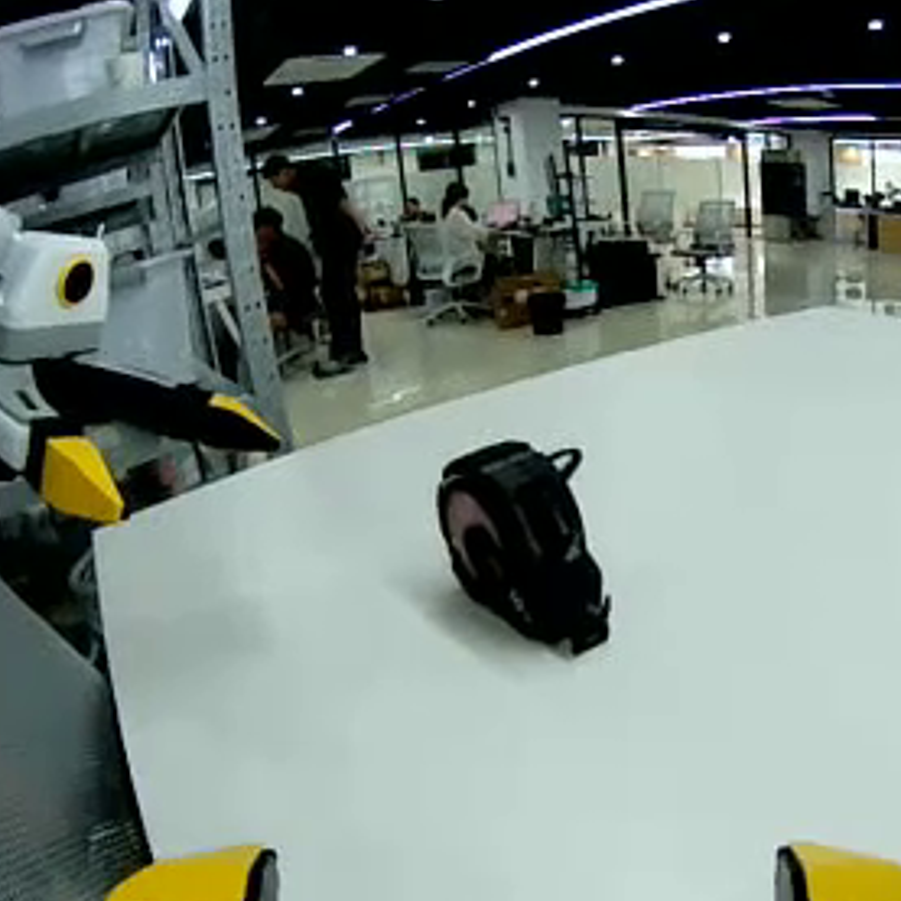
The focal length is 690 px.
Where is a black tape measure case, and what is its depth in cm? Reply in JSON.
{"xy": [525, 564], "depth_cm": 31.7}
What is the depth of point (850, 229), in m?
5.07
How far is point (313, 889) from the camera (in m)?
0.21
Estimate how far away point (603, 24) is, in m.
4.33
